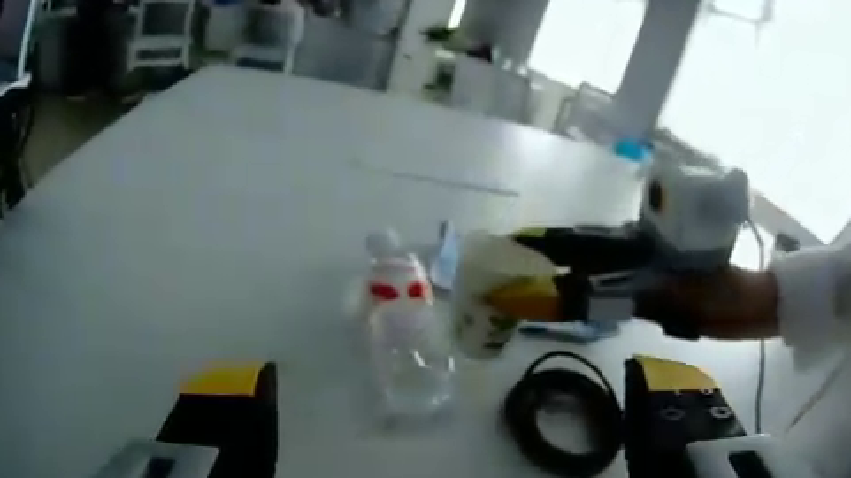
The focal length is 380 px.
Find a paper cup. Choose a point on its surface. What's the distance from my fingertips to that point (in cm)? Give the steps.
Where the fingertips would meet: at (432, 351), depth ≈ 12.4 cm
Paper cup: at (492, 261), depth ≈ 25.8 cm
Forward = object depth − fingertip depth = 25.8 − 12.4 = 13.4 cm
Right of the fingertips ≈ 3.9 cm
Down from the fingertips ≈ -1.3 cm
Distance = √(forward² + right² + down²) = √(13.4² + 3.9² + (-1.3)²) = 14.0 cm
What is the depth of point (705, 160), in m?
2.16
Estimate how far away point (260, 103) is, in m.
0.71
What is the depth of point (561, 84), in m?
3.71
